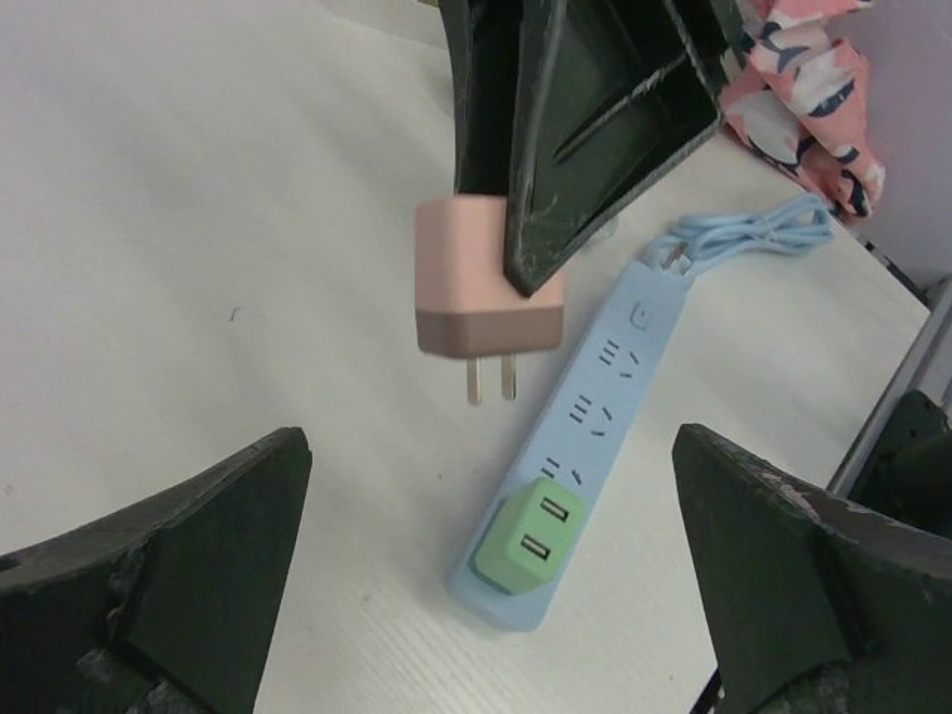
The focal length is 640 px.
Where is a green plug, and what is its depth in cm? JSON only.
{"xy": [530, 534], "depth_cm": 25.5}
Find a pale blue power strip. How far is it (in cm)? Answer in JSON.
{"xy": [574, 442], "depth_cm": 33.2}
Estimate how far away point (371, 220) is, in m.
0.40
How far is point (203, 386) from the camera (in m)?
0.31
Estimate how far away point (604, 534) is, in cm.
35.1
